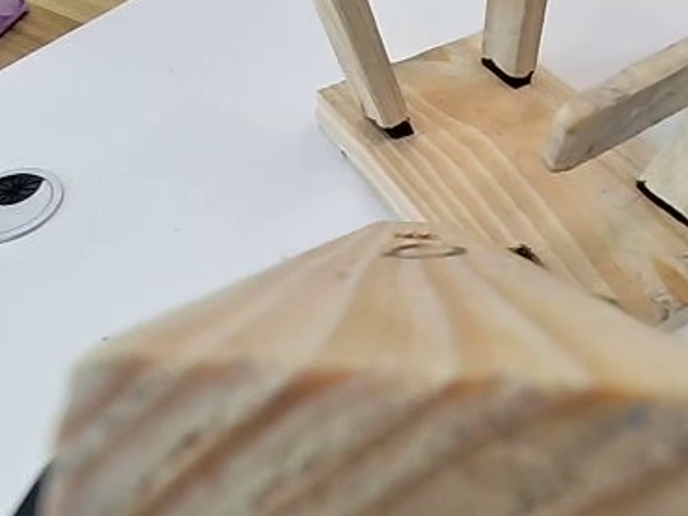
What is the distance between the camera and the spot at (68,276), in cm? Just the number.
31.5
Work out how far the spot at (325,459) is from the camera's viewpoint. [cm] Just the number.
4.7
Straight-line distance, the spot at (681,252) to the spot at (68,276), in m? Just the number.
0.307
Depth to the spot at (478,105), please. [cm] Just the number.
31.6
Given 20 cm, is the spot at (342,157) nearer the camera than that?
no
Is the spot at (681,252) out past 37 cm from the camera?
no
